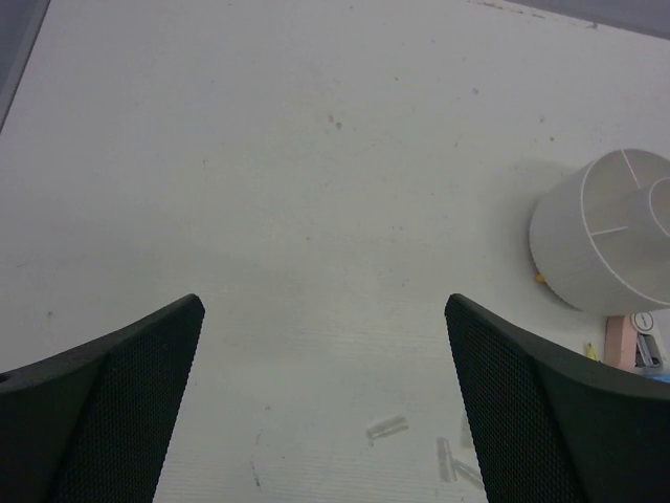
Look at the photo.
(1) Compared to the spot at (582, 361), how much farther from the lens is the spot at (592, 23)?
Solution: roughly 18.8 inches
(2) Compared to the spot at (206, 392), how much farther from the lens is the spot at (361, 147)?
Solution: roughly 3.9 inches
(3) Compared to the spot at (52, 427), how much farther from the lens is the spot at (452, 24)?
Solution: roughly 17.3 inches
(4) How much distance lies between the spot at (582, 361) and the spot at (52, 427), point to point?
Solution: roughly 4.2 inches
